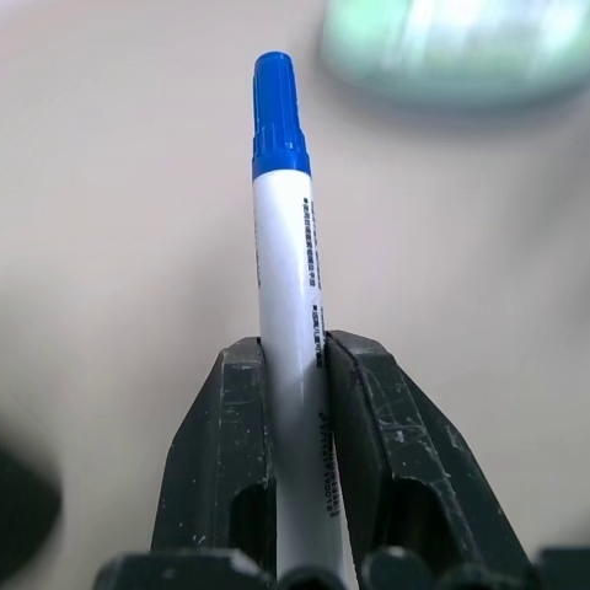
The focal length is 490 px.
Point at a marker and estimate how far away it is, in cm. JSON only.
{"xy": [284, 271], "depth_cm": 9.8}
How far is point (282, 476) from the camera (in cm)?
8.9
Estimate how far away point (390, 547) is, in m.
0.066
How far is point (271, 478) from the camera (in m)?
0.063
